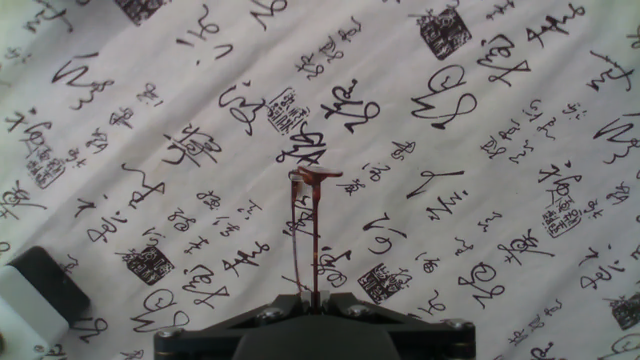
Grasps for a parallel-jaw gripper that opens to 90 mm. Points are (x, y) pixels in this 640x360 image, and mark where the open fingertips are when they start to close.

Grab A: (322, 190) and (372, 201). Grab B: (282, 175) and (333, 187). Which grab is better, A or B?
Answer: B

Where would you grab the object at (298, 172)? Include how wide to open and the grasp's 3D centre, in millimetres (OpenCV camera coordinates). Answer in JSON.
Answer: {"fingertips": [[294, 188], [331, 196]], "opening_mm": 31, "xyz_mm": [-8, 14, 366]}

